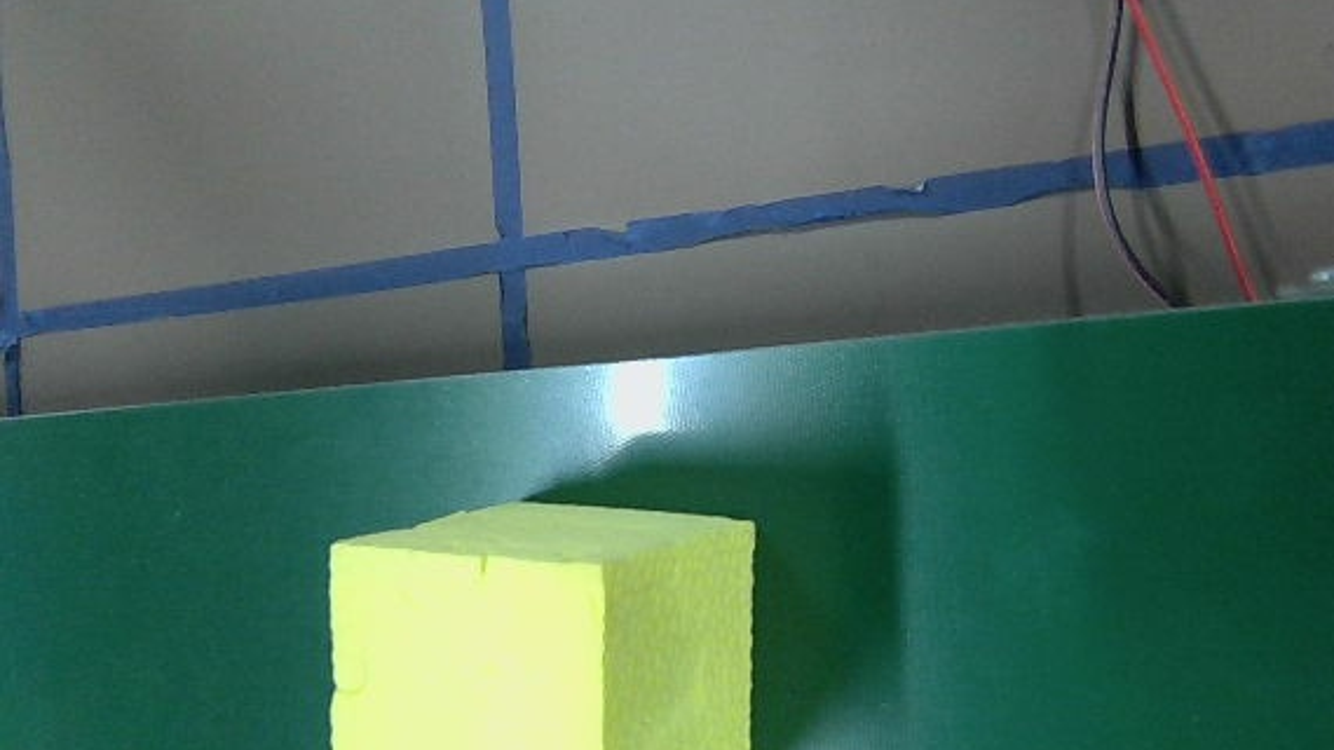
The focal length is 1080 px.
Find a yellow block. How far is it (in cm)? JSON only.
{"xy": [545, 659], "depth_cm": 19.4}
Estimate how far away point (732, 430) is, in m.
0.23
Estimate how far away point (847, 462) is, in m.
0.22
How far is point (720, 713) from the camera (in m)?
0.23
